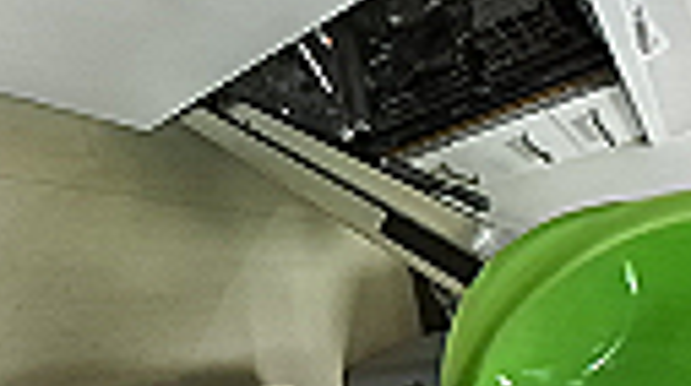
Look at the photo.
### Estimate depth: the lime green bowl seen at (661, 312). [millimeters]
Along the camera's viewing axis, the lime green bowl seen at (661, 312) is 198 millimeters out.

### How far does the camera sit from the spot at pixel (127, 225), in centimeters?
Measured from the camera, the spot at pixel (127, 225) is 97.9 centimeters away.

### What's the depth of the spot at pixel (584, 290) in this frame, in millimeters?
From the viewpoint of this photo, the spot at pixel (584, 290) is 203 millimeters away.

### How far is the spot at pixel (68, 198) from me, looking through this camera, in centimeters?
The depth of the spot at pixel (68, 198) is 90.4 centimeters.

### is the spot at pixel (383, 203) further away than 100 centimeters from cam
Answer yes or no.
no

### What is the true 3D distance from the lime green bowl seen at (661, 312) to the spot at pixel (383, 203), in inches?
The lime green bowl seen at (661, 312) and the spot at pixel (383, 203) are 17.8 inches apart.

